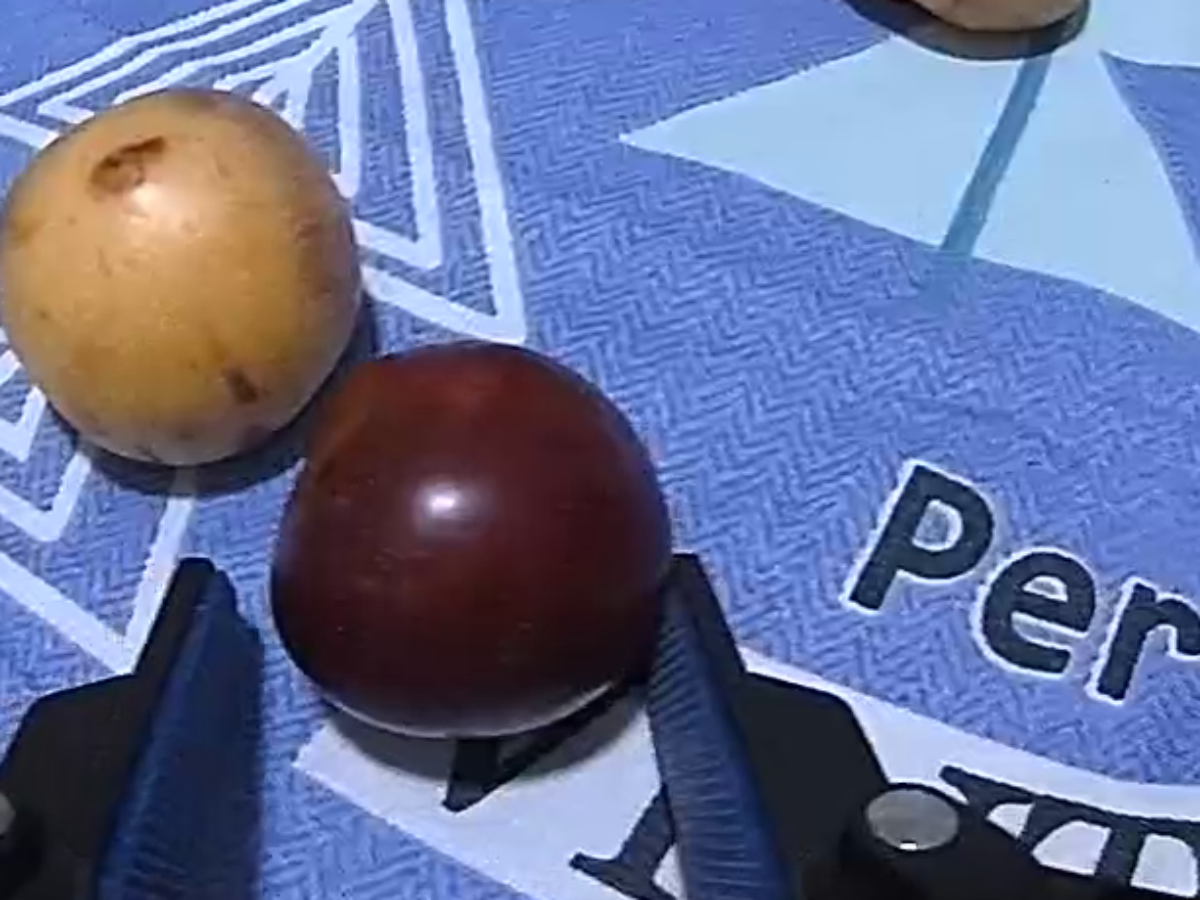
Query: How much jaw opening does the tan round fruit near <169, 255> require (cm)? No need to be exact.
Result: Just about 4cm.
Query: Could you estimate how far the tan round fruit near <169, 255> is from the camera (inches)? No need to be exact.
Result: I'd say 5in.
